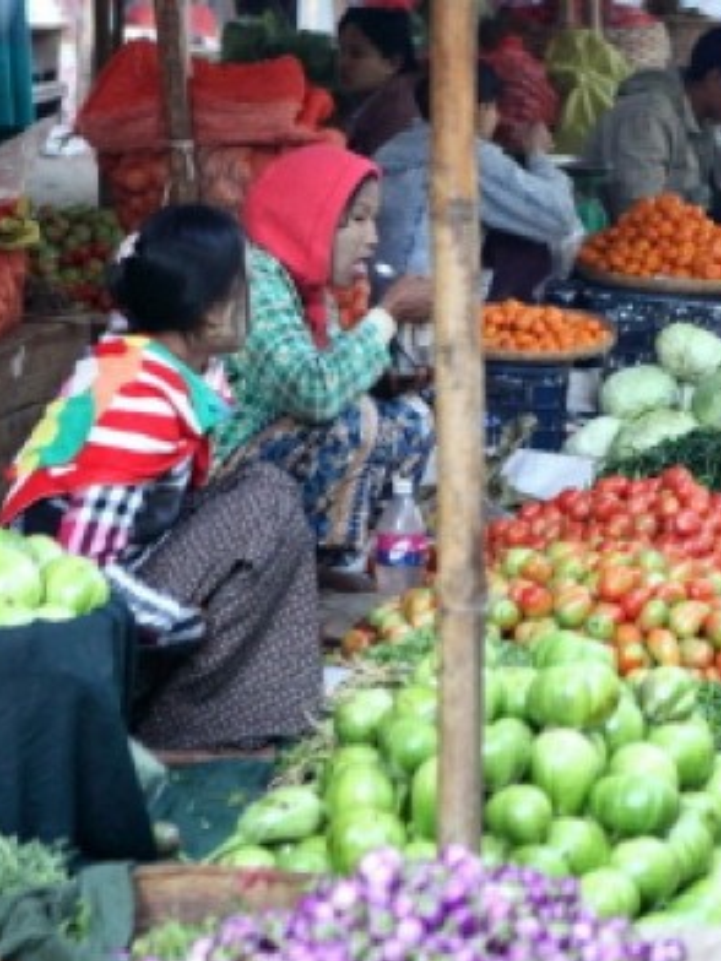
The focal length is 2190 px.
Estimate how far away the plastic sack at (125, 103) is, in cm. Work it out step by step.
Edges: (127, 41), (126, 153)
Real size ~ 34.9 cm
Size in the image = sqrt((127 - 126)**2 + (153 - 41)**2) = 112 px
Distance from the camera = focal length * real size / size in the image = 2190 * 34.9 / 112 = 682.4 cm
